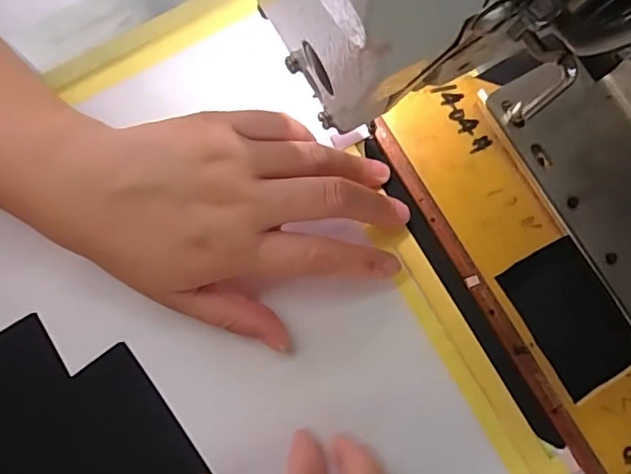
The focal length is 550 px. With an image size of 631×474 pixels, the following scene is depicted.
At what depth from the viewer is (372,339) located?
25.8 centimetres

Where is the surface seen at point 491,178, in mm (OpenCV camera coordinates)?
(85, -28, 265)

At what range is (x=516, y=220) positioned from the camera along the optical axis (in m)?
0.262

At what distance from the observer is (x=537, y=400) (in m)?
0.252

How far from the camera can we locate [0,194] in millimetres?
236

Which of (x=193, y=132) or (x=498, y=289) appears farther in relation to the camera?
(x=498, y=289)

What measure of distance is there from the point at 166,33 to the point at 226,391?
19.0cm

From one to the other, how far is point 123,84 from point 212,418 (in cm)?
17.9

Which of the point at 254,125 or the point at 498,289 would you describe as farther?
the point at 498,289

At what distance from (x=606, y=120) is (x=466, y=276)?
9.9 centimetres

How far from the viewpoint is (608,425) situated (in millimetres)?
243

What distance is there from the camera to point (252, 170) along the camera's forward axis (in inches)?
8.98

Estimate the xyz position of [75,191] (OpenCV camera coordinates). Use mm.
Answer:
(-101, -19, 230)

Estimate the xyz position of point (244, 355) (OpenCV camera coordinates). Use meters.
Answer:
(-0.034, 0.057, 0.261)

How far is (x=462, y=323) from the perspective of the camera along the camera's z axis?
261mm

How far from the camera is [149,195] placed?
8.91 inches

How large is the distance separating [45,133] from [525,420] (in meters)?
0.247

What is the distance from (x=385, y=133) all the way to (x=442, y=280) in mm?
78

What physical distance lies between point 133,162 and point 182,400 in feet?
0.369

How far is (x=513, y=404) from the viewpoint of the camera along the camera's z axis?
0.824ft

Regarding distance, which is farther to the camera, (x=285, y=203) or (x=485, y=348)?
(x=485, y=348)
